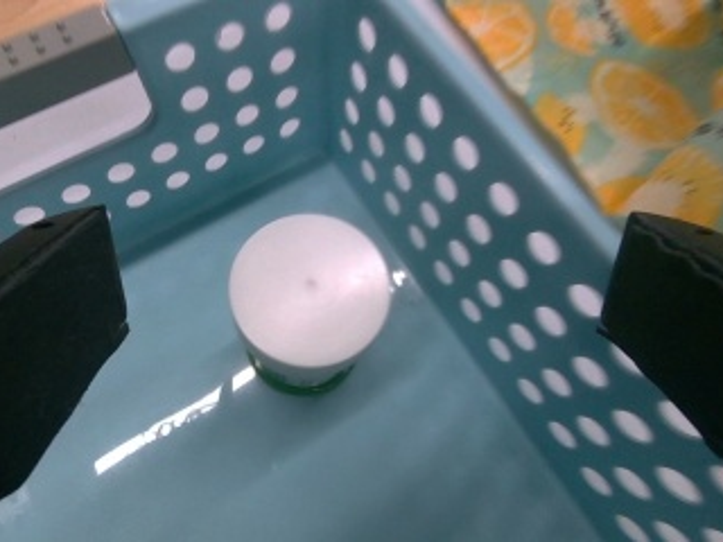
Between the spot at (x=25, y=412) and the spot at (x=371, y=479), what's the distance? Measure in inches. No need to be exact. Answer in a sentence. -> My estimate is 5 in.
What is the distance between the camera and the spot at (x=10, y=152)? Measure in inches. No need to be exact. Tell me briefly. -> About 5 in.
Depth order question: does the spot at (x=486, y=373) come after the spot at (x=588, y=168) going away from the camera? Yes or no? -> No
